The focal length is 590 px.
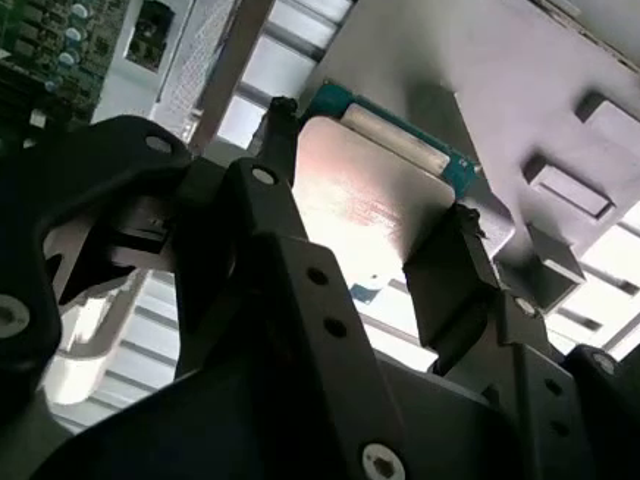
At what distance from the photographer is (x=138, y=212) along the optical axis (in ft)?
0.331

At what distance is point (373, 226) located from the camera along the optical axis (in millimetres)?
151

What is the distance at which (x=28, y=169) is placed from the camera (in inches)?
3.33

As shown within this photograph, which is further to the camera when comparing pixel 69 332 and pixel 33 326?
pixel 69 332

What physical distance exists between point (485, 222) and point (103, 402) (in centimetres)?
40.8

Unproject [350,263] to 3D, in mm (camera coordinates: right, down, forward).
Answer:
(8, 6, 156)

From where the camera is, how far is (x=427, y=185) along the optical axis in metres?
0.148

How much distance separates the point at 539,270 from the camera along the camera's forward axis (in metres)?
0.391

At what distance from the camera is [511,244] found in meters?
0.393

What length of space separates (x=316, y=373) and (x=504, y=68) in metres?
0.300

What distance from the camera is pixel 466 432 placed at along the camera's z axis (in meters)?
0.082

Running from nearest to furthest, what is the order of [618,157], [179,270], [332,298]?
[332,298] → [179,270] → [618,157]

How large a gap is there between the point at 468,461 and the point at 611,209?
1.076 ft

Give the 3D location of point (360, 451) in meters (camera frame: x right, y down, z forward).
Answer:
(0.004, 0.023, 0.063)

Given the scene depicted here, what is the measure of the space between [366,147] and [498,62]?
219mm

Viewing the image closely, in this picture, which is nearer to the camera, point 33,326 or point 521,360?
point 33,326

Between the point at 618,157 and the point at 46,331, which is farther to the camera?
the point at 618,157

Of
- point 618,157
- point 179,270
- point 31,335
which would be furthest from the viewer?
point 618,157

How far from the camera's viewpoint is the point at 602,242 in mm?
396

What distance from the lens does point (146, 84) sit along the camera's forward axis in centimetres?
17.2

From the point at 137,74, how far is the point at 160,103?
0.038 ft

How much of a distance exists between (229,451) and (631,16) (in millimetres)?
333

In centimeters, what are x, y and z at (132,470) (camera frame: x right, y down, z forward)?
(-1.8, 2.3, 5.8)
